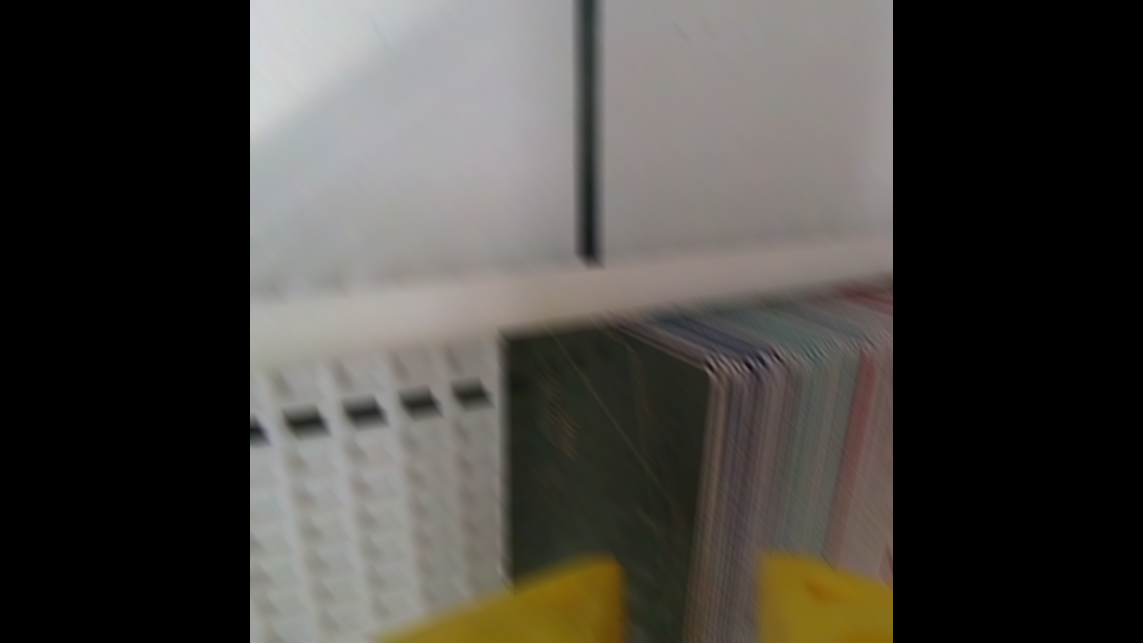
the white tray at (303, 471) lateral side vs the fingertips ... left
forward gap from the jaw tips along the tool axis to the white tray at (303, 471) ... 3.1 cm
